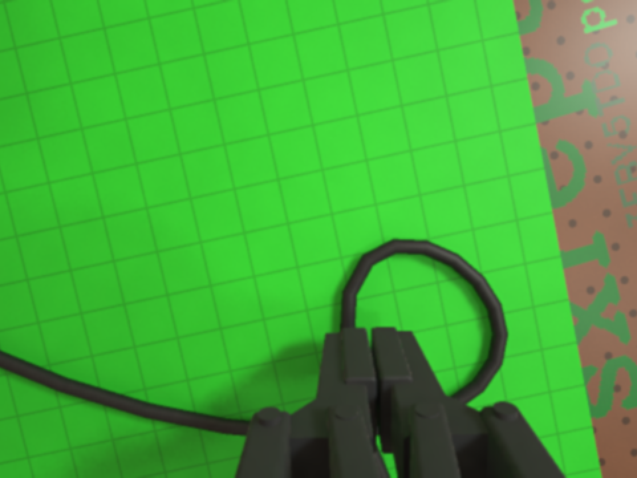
Estimate the distance between the camera and the surface at (381, 211). Answer: 6.0 inches.
How far into the scene is the surface at (613, 328), counting from the camera? Answer: 6.1 inches.
What is the depth value of the surface at (571, 77)? Answer: 5.9 inches.
I'm checking: the surface at (121, 145) further than 15 inches from the camera? Answer: No.
How much distance separates the camera from the surface at (382, 116)? Answer: 5.9 inches.
how far apart the surface at (175, 69) and the surface at (382, 116) Answer: 2.5 inches.
